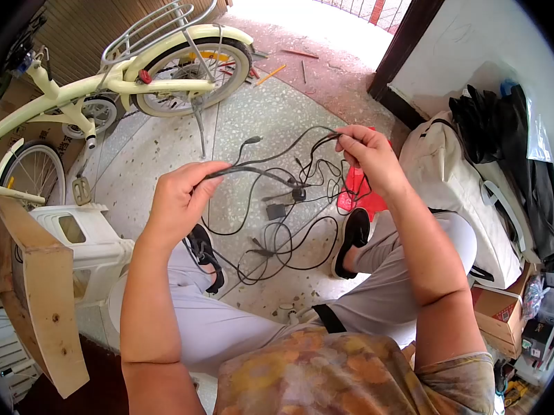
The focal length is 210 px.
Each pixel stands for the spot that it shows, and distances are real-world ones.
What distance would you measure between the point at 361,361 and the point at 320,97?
0.80 metres

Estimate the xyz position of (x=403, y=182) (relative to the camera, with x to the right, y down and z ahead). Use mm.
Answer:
(160, -33, 235)

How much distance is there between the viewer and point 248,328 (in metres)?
0.34

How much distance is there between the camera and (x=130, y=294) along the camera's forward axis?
0.19m

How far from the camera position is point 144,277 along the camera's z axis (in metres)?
0.19

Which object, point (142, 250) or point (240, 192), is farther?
point (240, 192)

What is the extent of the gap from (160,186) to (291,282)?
1.801 ft

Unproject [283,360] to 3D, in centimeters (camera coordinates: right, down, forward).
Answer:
(0.9, 19.4, 22.0)

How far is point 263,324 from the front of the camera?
367 mm

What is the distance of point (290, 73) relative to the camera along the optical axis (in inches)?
28.90

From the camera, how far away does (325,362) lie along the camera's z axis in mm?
202

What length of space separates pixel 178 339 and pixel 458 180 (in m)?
0.62

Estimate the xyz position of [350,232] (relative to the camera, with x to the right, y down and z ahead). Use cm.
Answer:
(21.3, 7.2, 58.9)

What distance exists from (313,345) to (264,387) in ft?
0.34

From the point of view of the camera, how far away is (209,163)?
22.6 centimetres

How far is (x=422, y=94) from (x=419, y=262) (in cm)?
65.0

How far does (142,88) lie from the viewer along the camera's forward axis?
0.37 metres

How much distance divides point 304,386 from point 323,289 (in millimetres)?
499

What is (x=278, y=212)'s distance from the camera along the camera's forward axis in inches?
26.09
